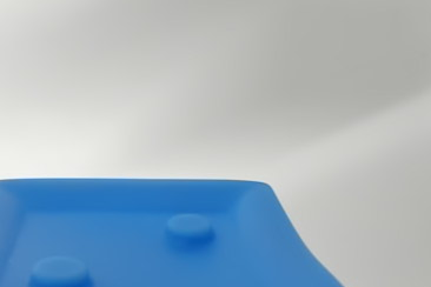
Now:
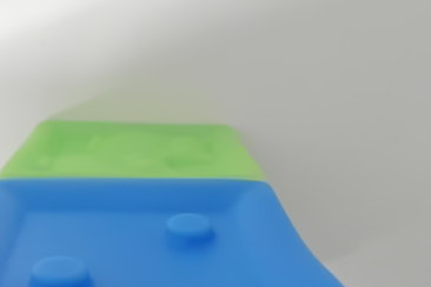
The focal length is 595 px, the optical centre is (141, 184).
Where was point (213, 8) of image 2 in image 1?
out of view
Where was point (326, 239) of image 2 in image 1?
out of view
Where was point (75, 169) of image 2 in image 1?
out of view
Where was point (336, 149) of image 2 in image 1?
out of view
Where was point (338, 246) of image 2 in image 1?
out of view
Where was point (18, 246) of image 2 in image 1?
moved
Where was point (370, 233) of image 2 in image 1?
out of view
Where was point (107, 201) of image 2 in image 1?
moved
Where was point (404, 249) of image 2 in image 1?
out of view
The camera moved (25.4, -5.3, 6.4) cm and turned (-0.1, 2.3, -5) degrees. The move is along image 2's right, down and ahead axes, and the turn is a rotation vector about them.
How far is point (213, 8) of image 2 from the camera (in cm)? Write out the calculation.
Match in image 1: out of view, so can't triangulate
Depth ≈ 15.2 cm
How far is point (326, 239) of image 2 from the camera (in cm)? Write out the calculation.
Match in image 1: out of view, so can't triangulate
Depth ≈ 17.1 cm
